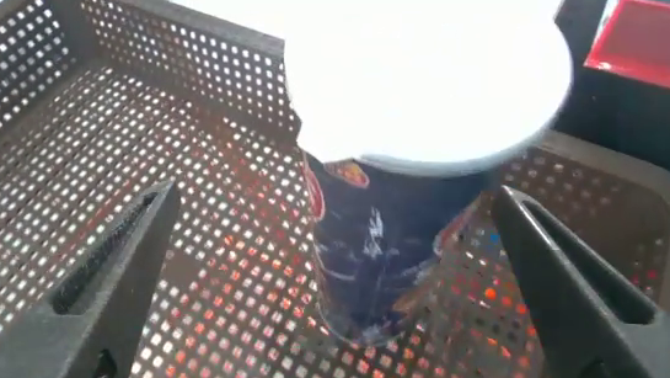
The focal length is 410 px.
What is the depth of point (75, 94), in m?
0.386
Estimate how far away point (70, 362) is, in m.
0.072
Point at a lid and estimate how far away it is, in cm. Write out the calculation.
Position in the image: (430, 75)
Opposite edges: (288, 84), (569, 84)
Apparent span = 569 − 288 = 281 px
True span ≈ 7.8 cm
Distance from the camera = focal length × true span / apparent span = 410 × 7.8 / 281 = 11.4 cm
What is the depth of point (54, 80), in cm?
37.8
